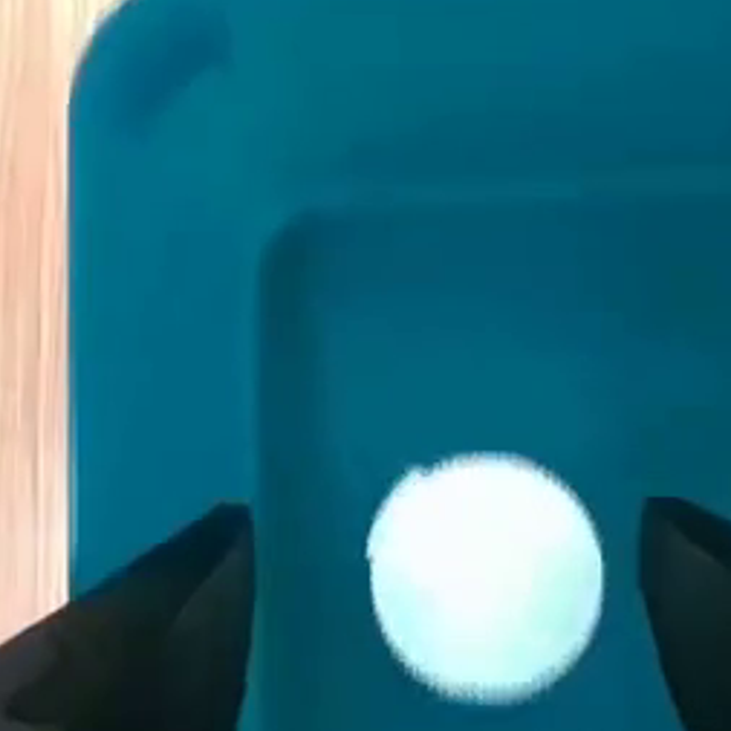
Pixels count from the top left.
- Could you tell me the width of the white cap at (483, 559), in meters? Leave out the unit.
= 0.024
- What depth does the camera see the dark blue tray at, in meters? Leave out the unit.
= 0.171
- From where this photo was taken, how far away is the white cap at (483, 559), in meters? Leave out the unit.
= 0.099
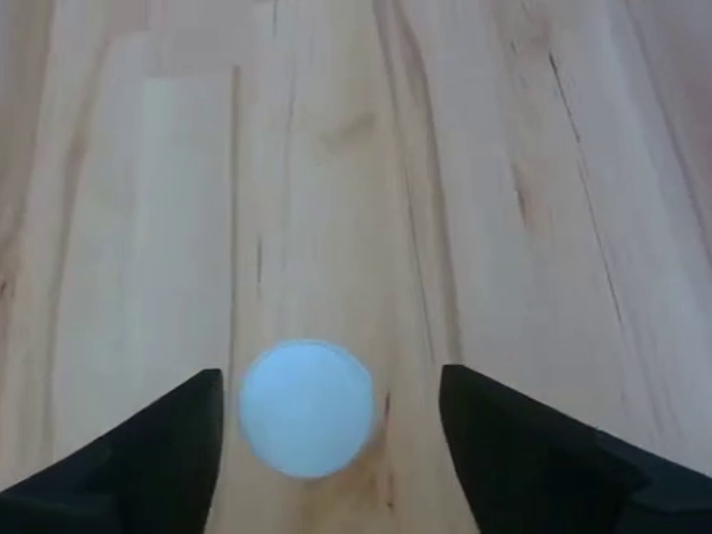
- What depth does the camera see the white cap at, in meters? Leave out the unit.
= 0.099
